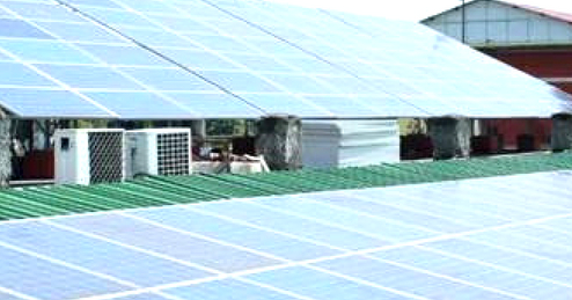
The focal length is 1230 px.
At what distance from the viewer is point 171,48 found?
3925cm

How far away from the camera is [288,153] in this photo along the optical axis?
103 feet

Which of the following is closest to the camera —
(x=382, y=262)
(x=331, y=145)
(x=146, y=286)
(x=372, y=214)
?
(x=146, y=286)

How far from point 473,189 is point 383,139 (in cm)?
1529

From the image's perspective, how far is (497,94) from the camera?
5353 cm

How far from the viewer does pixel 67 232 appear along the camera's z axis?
16093mm

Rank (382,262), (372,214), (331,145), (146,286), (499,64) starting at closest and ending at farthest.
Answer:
1. (146,286)
2. (382,262)
3. (372,214)
4. (331,145)
5. (499,64)

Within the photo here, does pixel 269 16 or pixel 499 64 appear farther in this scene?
pixel 499 64

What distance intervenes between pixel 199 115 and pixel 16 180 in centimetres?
519

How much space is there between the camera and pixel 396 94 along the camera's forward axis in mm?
44670

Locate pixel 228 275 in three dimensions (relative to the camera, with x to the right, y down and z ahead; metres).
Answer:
(-0.71, 1.54, 15.11)

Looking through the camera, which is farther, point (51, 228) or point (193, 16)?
point (193, 16)

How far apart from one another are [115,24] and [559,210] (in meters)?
19.0

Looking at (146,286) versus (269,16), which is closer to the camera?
(146,286)

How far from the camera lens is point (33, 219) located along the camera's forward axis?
16.7 meters

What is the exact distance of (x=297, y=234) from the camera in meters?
18.3

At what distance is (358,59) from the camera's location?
49031 millimetres

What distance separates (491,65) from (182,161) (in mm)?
37610

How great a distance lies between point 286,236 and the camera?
17999 millimetres

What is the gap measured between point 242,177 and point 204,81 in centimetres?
1099

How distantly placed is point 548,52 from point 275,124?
49.9 metres

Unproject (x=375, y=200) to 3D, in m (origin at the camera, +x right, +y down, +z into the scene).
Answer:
(1.67, 0.95, 22.78)

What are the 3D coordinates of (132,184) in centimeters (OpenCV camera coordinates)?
(-282, 64, 2268)
